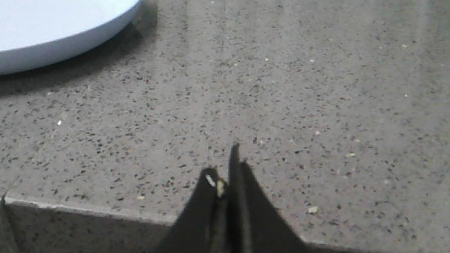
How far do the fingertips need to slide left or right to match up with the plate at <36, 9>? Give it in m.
Left: 0.169 m
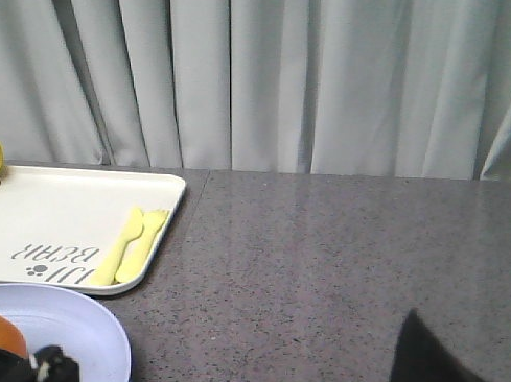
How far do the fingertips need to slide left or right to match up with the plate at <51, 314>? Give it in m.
Left: 0.144 m
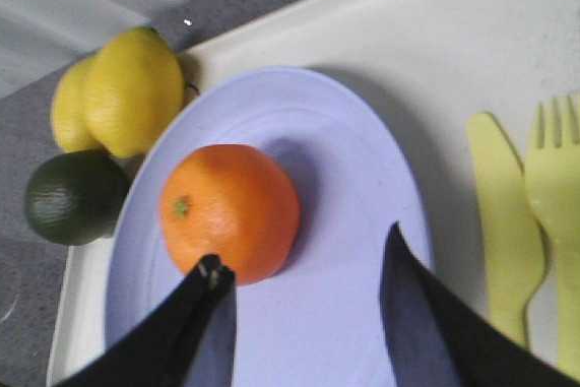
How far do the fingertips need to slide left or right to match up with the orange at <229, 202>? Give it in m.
Left: 0.033 m
